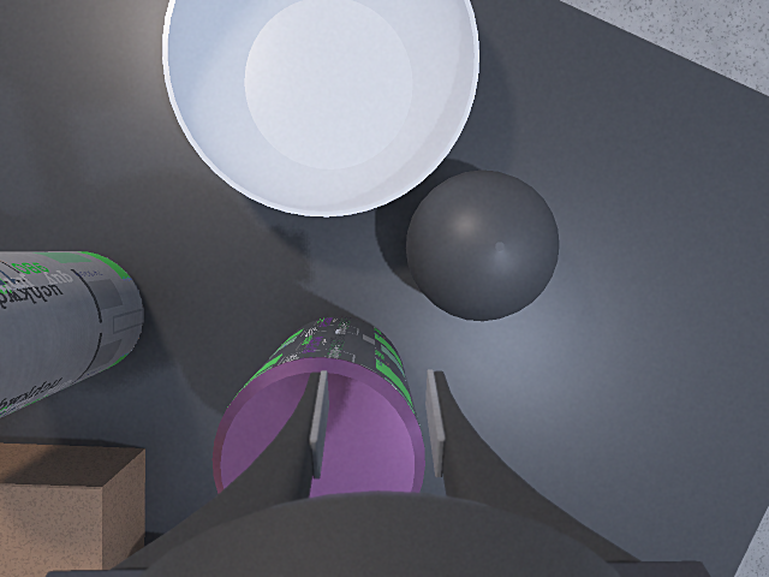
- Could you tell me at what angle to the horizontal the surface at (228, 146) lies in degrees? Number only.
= 52
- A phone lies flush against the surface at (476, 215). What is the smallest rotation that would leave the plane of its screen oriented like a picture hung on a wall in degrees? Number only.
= 65
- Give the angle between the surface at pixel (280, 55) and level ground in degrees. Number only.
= 0
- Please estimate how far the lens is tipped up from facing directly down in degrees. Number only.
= 5
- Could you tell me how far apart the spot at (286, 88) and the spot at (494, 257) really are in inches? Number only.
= 5.7
